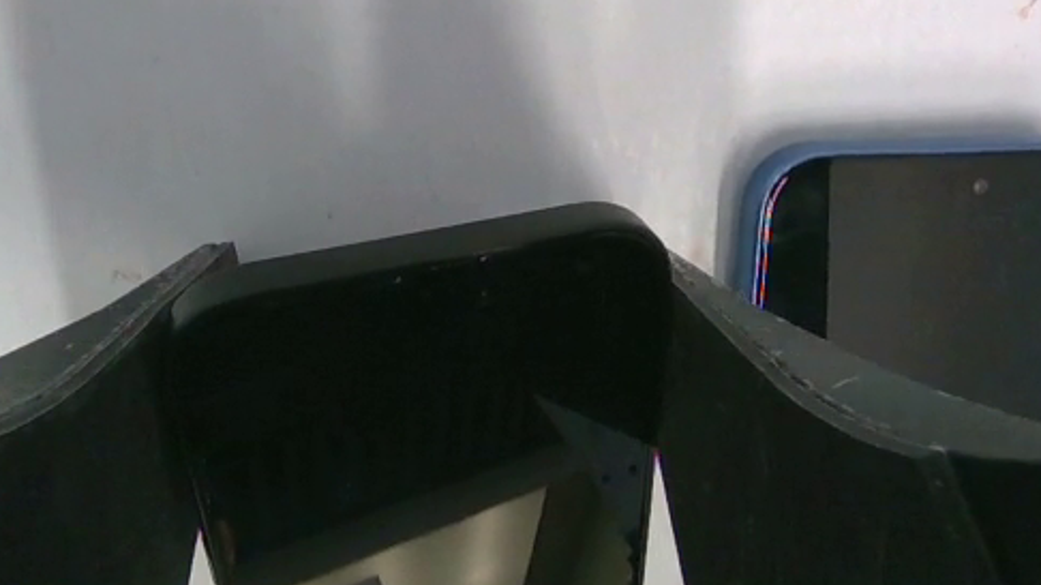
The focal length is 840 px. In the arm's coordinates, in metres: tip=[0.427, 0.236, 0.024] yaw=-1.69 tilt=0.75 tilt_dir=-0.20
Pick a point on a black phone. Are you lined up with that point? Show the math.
Black phone: pixel (420, 448)
Where the gripper would land if lowered straight down: (433, 268)
Gap right in the image ≈ -0.003 m
Gap up in the image ≈ -0.023 m
Image right, in the arm's axes = (cos(yaw), sin(yaw)) = (cos(-1.69), sin(-1.69)) = (-0.119, -0.993)
Image up, in the arm's axes = (-sin(yaw), cos(yaw)) = (0.993, -0.119)
Move = gap right * image right + gap up * image up = -0.003 * (-0.119, -0.993) + (-0.023) * (0.993, -0.119) = (-0.022, 0.006) m
Target = tip + move = (0.427, 0.236) + (-0.022, 0.006) = (0.405, 0.242) m
Distance to move = sqrt((-0.022)^2 + 0.006^2) = 0.023 m
Lined up (within 0.02 m)? 0.023 >= 0.02, so no
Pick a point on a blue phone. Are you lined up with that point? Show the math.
Blue phone: pixel (945, 264)
Where the gripper would land if lowered straight down: (433, 268)
Gap right in the image ≈ 0.099 m
Gap up in the image ≈ -0.003 m
Image right, in the arm's axes = (cos(yaw), sin(yaw)) = (cos(-1.69), sin(-1.69)) = (-0.119, -0.993)
Image up, in the arm's axes = (-sin(yaw), cos(yaw)) = (0.993, -0.119)
Move = gap right * image right + gap up * image up = 0.099 * (-0.119, -0.993) + (-0.003) * (0.993, -0.119) = (-0.015, -0.098) m
Target = tip + move = (0.427, 0.236) + (-0.015, -0.098) = (0.412, 0.138) m
Distance to move = sqrt((-0.015)^2 + (-0.098)^2) = 0.099 m
Lined up (within 0.02 m)? 0.099 >= 0.02, so no
